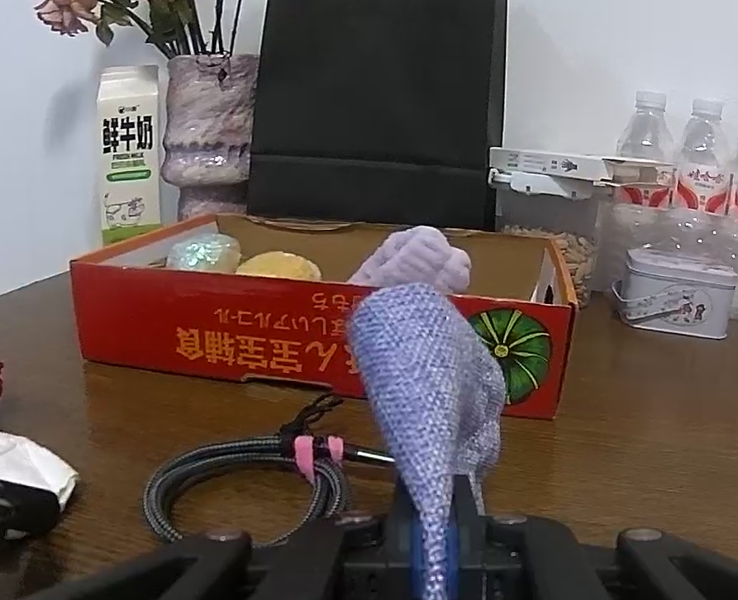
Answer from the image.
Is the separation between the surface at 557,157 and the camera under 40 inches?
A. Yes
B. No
A
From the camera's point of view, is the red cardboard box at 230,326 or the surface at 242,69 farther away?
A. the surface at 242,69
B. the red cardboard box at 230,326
A
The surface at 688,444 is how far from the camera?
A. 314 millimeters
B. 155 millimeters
A
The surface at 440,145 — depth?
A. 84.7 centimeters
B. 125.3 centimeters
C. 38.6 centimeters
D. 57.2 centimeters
D
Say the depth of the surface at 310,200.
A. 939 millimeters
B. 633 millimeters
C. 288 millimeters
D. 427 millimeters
B
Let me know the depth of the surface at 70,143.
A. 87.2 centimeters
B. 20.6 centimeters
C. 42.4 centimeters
A
